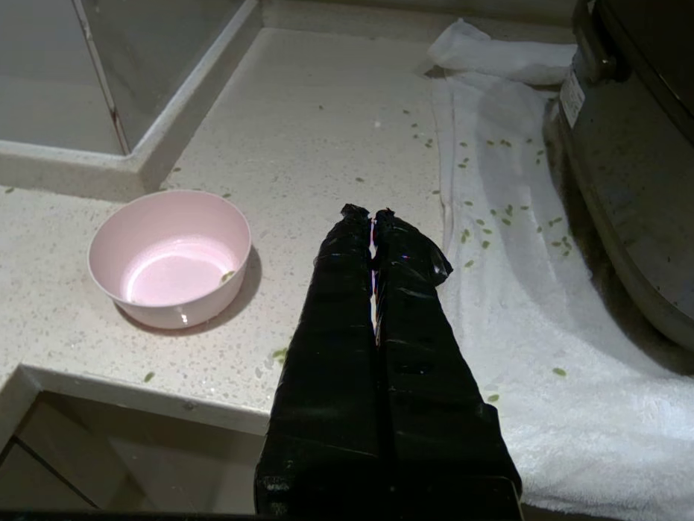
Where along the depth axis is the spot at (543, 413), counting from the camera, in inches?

13.5in

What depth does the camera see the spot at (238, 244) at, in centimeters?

39.3cm

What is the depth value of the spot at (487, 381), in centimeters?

35.5cm

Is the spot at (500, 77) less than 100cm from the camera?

yes

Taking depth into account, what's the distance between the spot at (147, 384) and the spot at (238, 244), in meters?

0.126m

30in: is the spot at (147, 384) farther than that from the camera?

no

